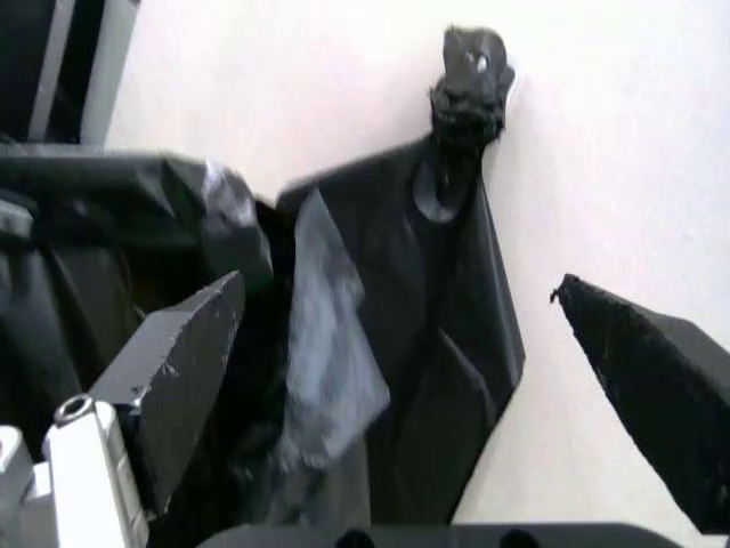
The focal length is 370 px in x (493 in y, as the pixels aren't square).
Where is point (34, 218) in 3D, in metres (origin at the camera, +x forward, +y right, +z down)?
(0.190, -0.169, -0.022)

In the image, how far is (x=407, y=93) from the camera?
0.41 metres

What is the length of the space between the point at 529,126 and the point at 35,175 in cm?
37.4

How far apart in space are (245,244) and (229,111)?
0.39 metres

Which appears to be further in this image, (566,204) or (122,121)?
(122,121)

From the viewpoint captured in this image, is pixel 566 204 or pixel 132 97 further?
pixel 132 97

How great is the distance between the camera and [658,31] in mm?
308

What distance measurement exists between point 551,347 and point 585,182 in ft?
0.38

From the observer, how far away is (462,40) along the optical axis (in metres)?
0.35

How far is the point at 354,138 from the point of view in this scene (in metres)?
0.44

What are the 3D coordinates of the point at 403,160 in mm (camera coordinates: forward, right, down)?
(385, 44, -91)

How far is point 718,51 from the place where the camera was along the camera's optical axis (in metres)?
0.29

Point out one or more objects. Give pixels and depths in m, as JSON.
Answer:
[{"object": "bag", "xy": [126, 228], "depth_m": 0.199}]

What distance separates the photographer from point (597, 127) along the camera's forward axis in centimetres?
32.6

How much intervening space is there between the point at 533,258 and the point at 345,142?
0.762 feet

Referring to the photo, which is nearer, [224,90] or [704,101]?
[704,101]

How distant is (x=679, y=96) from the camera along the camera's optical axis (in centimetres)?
30.0

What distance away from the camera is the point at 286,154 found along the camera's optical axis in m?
0.48
